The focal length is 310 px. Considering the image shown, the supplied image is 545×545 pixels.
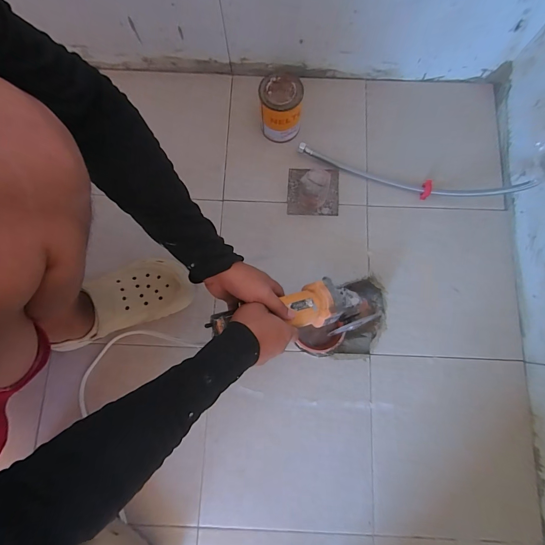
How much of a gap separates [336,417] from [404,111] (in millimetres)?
624

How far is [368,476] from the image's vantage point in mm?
512

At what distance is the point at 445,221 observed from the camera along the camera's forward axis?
23.50 inches

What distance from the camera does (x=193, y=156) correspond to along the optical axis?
0.64m

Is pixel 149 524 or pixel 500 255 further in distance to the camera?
pixel 500 255

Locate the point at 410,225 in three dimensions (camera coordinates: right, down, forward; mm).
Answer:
(268, -92, 600)

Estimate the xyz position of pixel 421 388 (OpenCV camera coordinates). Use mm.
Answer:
(265, 206, 547)

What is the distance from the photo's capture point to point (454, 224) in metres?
0.60

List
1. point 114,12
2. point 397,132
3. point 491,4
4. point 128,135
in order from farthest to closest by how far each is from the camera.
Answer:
point 397,132, point 114,12, point 491,4, point 128,135

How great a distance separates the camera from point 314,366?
56.5 centimetres

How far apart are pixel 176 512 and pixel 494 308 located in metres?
0.67

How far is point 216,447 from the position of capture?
0.54 meters

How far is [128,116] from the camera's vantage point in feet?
1.15

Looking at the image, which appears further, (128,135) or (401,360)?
(401,360)

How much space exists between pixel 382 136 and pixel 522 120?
24.0 centimetres

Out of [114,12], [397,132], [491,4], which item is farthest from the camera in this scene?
[397,132]

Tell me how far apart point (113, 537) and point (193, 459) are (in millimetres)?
148

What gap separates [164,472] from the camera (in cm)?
52.0

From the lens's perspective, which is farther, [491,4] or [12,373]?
[491,4]

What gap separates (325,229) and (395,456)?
41.6 centimetres

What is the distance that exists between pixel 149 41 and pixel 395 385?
0.79m

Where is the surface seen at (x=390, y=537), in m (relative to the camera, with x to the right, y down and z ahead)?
(0.191, 0.430, 0.498)

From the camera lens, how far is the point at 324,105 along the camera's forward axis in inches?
25.56
